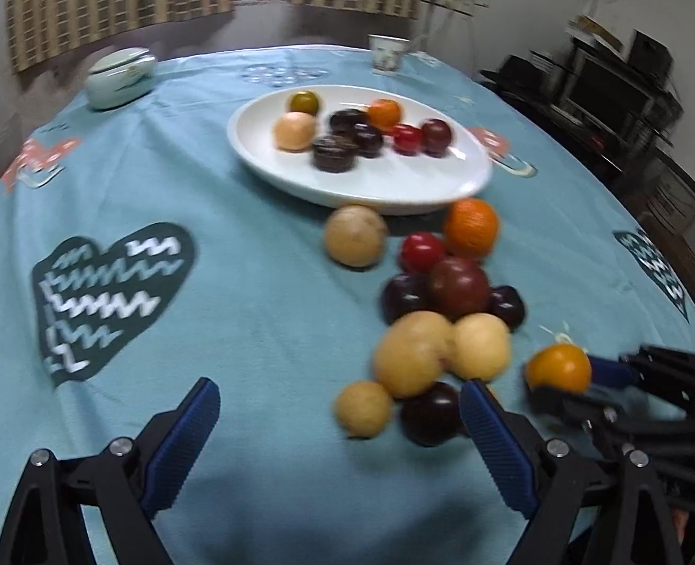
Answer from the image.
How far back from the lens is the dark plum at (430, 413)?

Maybe 13.8 cm.

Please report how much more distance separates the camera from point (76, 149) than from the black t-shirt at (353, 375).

I don't see a black t-shirt.

